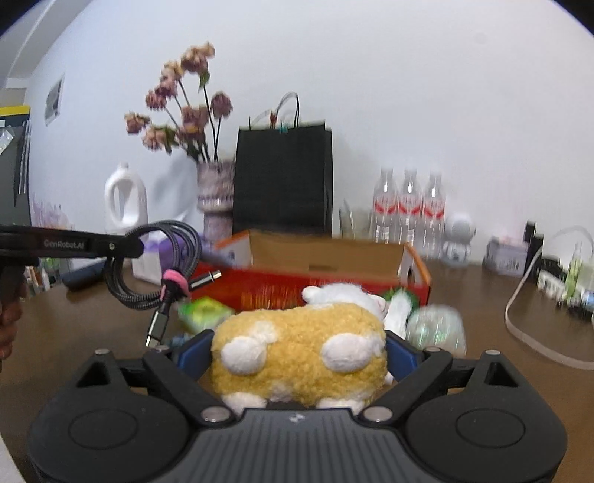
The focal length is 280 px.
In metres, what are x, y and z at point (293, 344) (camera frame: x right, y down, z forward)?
(-0.002, 0.032, 0.110)

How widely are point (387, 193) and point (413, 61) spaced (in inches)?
15.71

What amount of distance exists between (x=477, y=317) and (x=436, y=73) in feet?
2.074

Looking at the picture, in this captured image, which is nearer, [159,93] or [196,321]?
[196,321]

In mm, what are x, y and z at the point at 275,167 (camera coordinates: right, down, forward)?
(-58, -252, 669)

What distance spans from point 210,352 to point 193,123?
67.8 centimetres

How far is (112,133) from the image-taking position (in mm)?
972

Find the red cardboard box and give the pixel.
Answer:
(297, 290)

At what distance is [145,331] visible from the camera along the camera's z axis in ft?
1.047

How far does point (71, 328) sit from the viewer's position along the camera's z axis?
30.1 cm

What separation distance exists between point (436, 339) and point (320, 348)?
20.3 centimetres

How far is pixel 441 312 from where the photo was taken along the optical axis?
26.7 cm

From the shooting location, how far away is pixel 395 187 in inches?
25.99

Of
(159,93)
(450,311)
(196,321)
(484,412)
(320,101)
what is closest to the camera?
(484,412)

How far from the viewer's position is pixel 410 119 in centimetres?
61.2

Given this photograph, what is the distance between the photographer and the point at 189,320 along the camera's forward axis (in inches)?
12.71

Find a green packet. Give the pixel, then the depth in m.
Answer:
[204,312], 0.335 m

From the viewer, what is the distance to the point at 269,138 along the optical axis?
658 millimetres

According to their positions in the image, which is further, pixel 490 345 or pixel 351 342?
pixel 490 345
